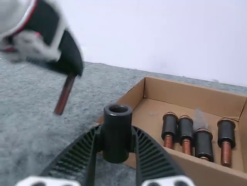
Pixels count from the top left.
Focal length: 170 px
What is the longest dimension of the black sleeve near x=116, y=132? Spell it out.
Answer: four centimetres
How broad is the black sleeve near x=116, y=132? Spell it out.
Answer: two centimetres
